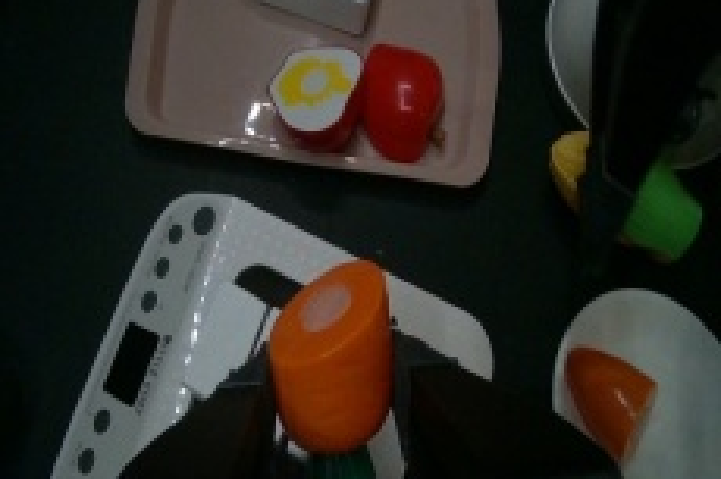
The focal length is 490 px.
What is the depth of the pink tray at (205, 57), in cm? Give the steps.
Actual size ≈ 22.9 cm
Edge pixels: (138, 6), (498, 59)
Size in the image = √((498 - 138)² + (59 - 6)²) = 364 px
Distance = focal length · actual size / size in the image = 490 · 22.9 / 364 = 30.8 cm
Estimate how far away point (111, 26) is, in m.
0.321
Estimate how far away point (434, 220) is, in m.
0.283
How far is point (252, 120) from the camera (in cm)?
29.9
